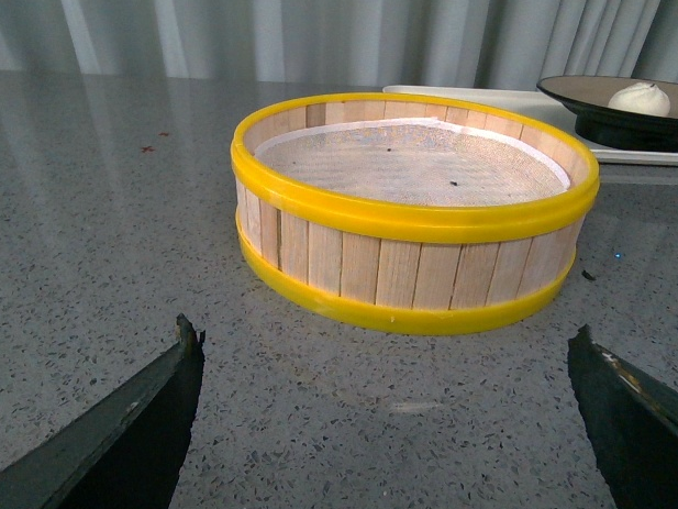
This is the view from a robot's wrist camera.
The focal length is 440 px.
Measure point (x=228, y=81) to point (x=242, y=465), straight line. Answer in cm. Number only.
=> 67.9
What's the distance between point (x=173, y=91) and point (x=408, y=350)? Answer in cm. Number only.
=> 58.2
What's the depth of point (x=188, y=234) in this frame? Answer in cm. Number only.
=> 28.5
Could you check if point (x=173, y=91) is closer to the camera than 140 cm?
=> Yes
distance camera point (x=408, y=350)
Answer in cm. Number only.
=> 20.5
